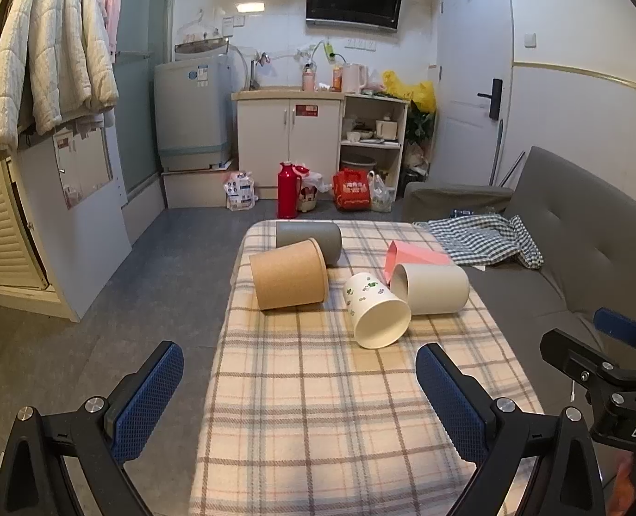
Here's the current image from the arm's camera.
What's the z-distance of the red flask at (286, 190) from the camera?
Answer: About 169.2 cm from the camera.
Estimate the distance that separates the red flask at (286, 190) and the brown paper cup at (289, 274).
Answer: ~142.7 cm
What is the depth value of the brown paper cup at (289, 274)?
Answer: Close to 34.0 cm.
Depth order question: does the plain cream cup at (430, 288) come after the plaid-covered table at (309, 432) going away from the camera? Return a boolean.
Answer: True
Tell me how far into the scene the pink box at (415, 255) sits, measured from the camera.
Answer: The pink box at (415, 255) sits about 40.8 cm away.
